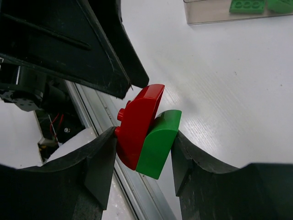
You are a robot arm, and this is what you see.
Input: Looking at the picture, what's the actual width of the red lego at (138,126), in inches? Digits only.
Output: 1.0
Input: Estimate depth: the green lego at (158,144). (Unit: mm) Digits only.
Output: 125
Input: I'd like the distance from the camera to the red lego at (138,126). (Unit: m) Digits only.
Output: 0.122
